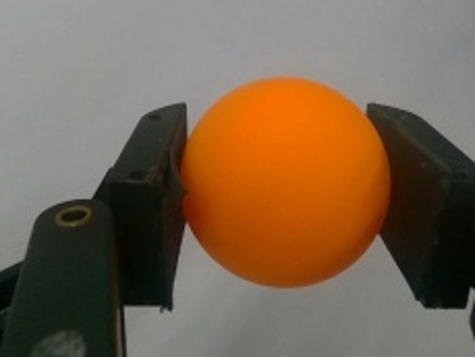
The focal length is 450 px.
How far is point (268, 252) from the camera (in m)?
0.083
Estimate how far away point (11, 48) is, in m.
0.215
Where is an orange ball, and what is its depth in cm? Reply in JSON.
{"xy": [283, 160], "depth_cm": 8.2}
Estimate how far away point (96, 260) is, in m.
0.063
